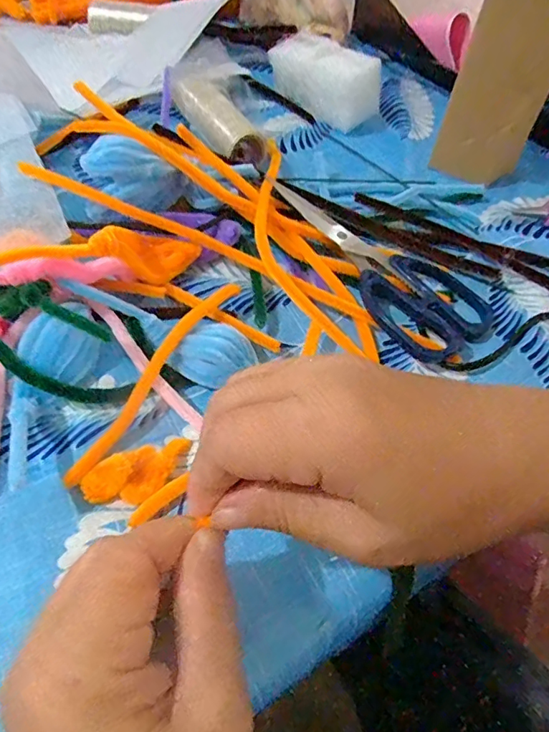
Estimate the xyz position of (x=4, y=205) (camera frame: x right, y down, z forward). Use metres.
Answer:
(-0.175, -0.104, 0.323)

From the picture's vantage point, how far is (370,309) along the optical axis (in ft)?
0.98

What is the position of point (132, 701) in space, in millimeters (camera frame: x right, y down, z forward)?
(-37, 87, 129)

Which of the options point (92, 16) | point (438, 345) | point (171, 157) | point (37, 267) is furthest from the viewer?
point (92, 16)

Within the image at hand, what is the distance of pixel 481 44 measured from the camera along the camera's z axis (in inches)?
14.05

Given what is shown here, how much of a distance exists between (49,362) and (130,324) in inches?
1.90

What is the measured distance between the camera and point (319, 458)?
5.43 inches

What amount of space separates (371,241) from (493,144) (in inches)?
6.14

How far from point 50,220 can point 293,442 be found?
0.25m

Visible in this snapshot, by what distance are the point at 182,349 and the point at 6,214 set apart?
160 millimetres

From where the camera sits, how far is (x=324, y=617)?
0.689 feet

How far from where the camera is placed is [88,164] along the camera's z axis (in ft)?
1.05

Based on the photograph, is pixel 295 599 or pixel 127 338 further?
pixel 127 338

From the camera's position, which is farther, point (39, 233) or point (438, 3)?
point (438, 3)

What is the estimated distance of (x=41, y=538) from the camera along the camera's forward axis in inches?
8.63

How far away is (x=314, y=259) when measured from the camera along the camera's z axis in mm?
325

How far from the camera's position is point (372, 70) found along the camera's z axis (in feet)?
1.42

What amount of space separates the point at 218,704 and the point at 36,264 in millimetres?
224

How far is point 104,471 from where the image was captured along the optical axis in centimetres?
22.8

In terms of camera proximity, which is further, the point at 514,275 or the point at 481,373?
the point at 514,275

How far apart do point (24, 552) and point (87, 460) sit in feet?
0.15

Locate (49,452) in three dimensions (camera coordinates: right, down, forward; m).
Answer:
(-0.109, 0.042, 0.241)

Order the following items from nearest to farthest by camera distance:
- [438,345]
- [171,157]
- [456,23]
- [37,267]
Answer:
[37,267] < [438,345] < [171,157] < [456,23]
